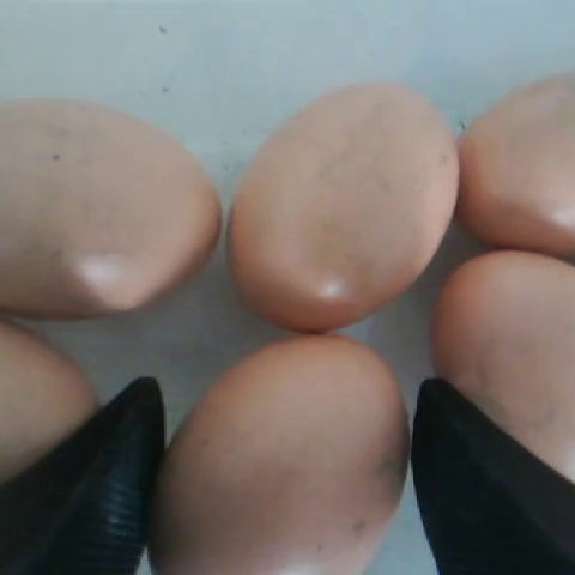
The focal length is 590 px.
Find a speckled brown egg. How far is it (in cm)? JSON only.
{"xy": [569, 162], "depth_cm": 11.7}
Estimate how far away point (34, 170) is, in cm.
9.6
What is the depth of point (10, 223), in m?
0.095
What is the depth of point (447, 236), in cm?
15.7
